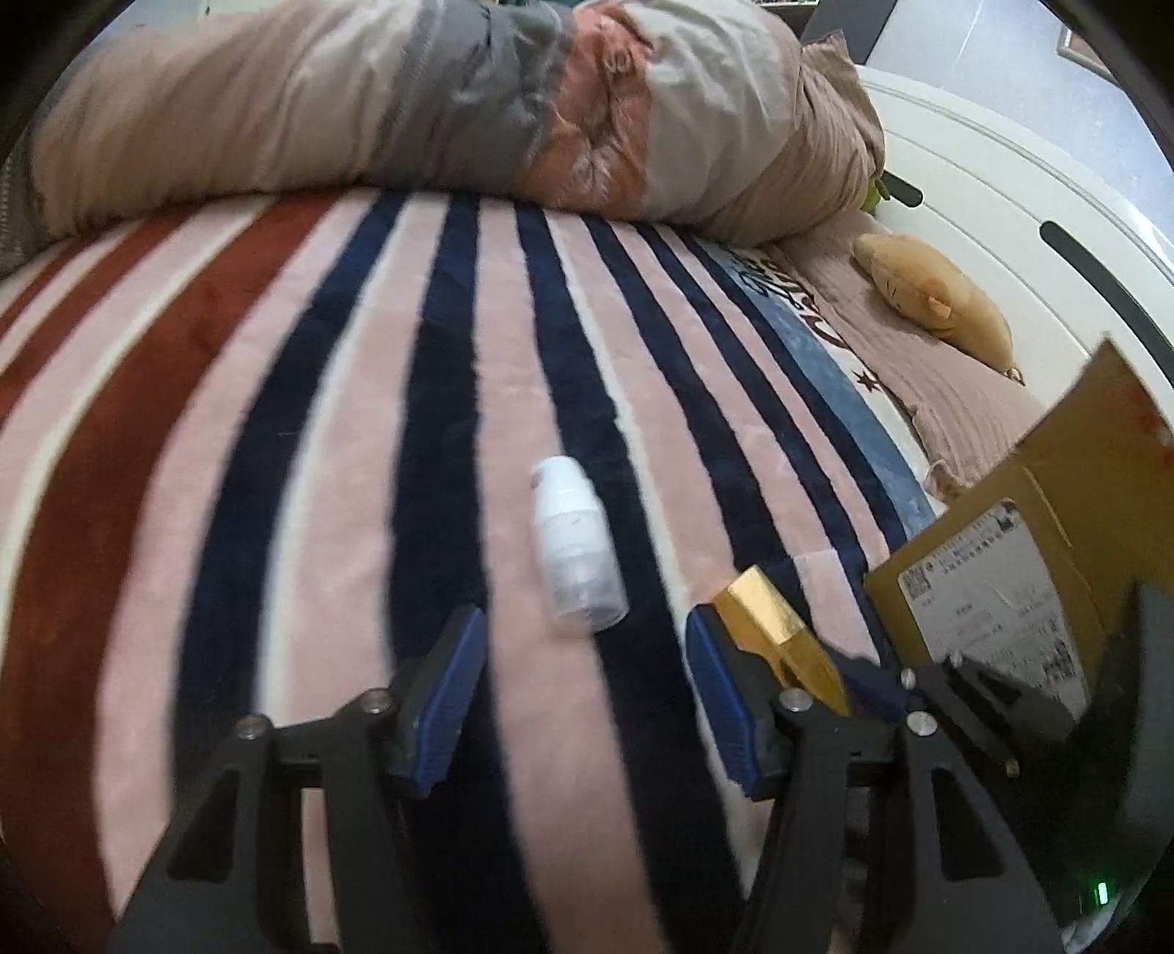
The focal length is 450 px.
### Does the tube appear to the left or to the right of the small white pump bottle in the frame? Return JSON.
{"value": "right"}

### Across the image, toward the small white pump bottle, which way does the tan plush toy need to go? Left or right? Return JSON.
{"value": "left"}

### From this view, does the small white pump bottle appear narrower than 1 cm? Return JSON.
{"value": false}

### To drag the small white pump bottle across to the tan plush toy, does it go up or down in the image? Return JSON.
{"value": "up"}

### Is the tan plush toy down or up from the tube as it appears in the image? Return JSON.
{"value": "up"}

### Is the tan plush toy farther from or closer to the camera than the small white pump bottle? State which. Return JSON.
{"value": "farther"}

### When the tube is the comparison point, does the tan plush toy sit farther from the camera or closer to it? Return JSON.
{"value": "farther"}

